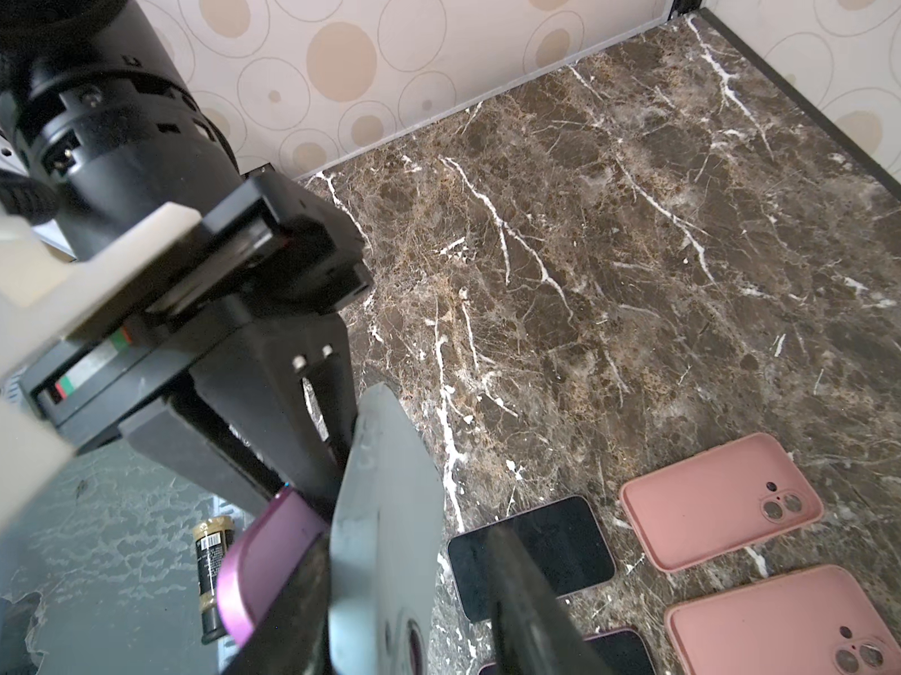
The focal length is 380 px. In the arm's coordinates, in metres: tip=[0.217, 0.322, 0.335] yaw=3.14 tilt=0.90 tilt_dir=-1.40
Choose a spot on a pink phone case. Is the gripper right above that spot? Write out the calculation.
Pink phone case: at (705, 507)
Where the gripper would land: (435, 539)
Error right in the image ≈ 0.207 m
Error up in the image ≈ 0.010 m
Image right, in the arm's axes = (cos(yaw), sin(yaw)) = (cos(3.14), sin(3.14)) = (-1.000, 0.002)
Image up, in the arm's axes = (-sin(yaw), cos(yaw)) = (-0.002, -1.000)
Move = error right × image right + error up × image up = 0.207 × (-1.000, 0.002) + 0.010 × (-0.002, -1.000) = (-0.207, -0.010) m
New position = tip + move = (0.217, 0.322) + (-0.207, -0.010) = (0.010, 0.312) m
Length of the move = √((-0.207)² + (-0.010)²) = 0.207 m
Lined up (within 0.02 m)? 0.207 ≥ 0.02, so no
